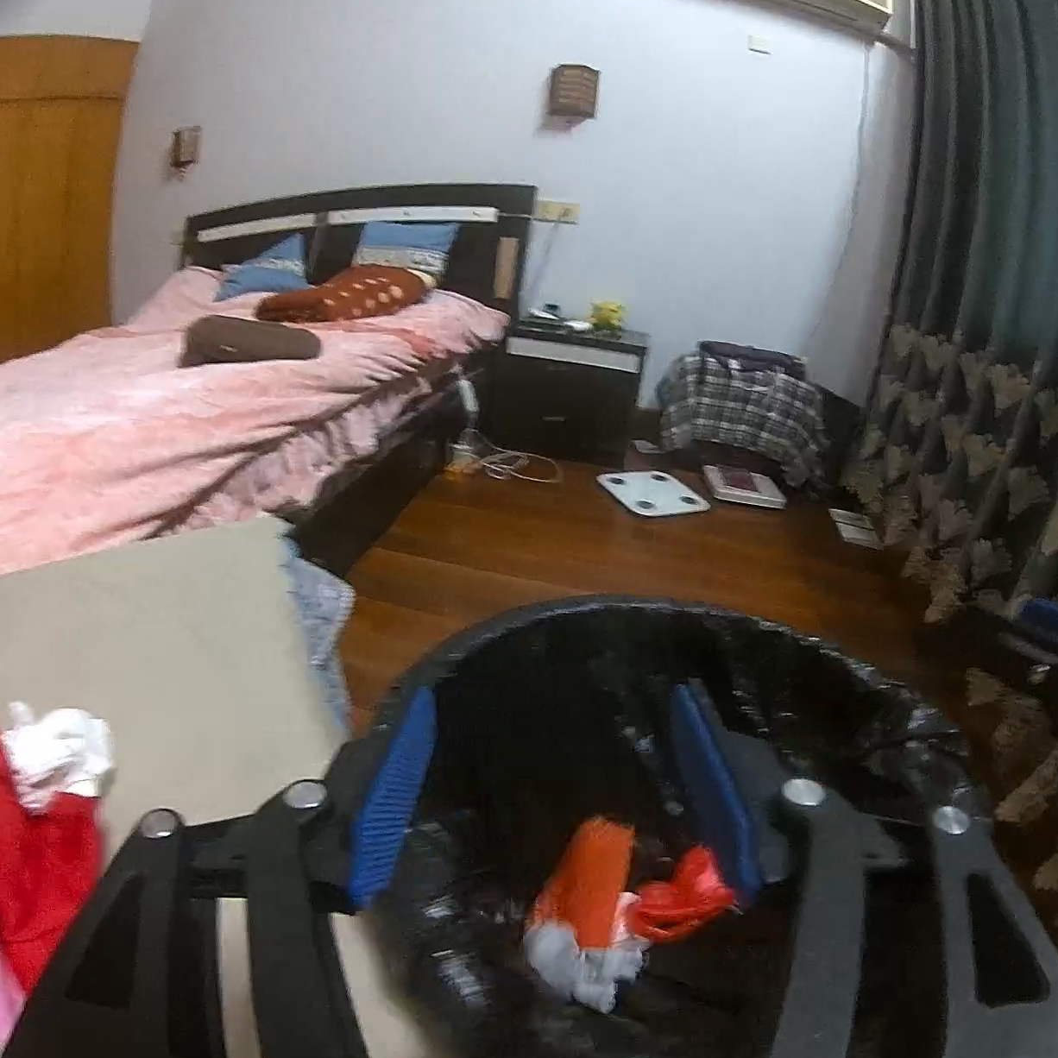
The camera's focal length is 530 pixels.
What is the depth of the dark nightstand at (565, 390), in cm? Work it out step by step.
Physical span ≈ 50.6 cm
Edge pixels: (494, 381), (636, 400)
Span in the image = √((636 − 494)² + (400 − 381)²) = 143 px
Depth = focal length × physical span ÷ span in the image = 530 × 50.6 ÷ 143 = 187.5 cm
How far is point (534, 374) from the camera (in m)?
1.775
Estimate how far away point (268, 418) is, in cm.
81.0
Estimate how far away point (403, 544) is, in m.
1.320
